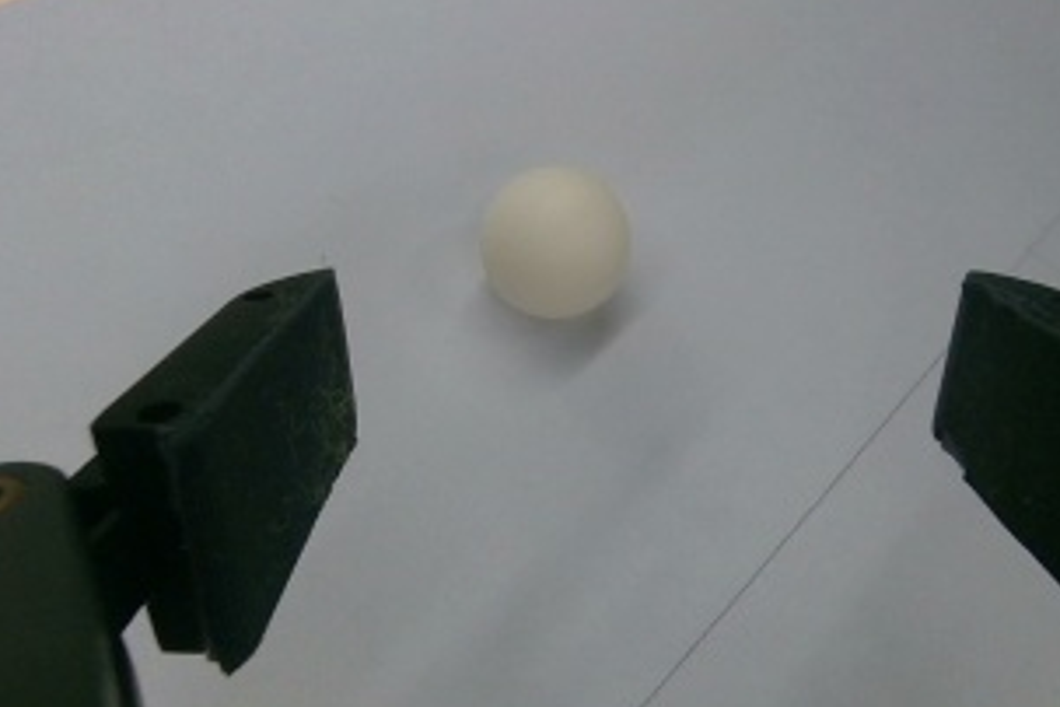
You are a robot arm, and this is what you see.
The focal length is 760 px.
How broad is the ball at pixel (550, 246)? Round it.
~4 cm.

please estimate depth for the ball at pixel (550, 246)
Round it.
~19 cm.

